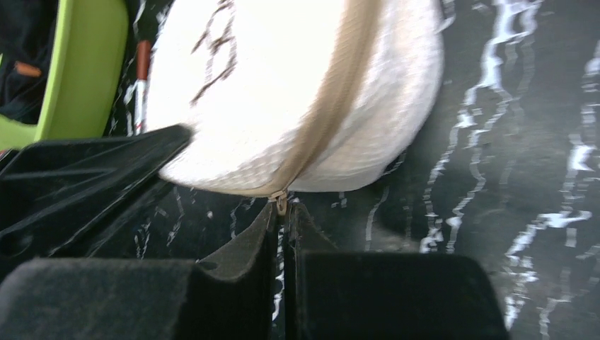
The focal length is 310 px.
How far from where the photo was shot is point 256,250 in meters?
0.085

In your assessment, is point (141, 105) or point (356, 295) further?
point (141, 105)

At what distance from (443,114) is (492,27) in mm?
61

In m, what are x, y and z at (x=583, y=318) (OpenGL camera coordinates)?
(0.169, -0.087, -0.182)

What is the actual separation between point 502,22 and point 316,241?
0.197m

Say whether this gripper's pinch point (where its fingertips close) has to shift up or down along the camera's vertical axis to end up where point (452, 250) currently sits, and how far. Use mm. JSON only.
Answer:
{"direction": "down", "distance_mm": 36}

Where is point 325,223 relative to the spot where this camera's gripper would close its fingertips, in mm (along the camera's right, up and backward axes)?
(29, -24, -103)

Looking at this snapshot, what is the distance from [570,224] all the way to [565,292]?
1.65 inches

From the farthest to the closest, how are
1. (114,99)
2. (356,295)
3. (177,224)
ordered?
(114,99), (177,224), (356,295)

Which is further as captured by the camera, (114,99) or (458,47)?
(114,99)

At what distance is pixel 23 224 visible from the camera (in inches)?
4.51

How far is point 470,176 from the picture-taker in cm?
20.5

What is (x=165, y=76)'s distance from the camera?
6.23 inches

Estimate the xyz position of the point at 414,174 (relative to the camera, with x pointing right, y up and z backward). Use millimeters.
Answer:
(82, -1, -220)

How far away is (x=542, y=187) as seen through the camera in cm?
18.8

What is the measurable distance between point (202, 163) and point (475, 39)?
0.626ft

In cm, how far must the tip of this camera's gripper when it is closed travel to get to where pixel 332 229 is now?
11.0

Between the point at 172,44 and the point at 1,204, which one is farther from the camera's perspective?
the point at 172,44

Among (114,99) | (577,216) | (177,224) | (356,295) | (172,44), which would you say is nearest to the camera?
(356,295)

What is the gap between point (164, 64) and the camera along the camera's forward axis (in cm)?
16.0

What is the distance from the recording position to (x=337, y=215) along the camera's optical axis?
248mm

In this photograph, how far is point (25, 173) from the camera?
13.8cm

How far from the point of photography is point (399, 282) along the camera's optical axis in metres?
0.033

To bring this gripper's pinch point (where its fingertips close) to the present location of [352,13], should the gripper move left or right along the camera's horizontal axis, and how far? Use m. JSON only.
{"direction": "right", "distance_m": 0.026}

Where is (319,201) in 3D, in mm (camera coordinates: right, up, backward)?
(16, -23, -254)

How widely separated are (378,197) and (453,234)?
57mm

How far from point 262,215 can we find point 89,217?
7.6cm
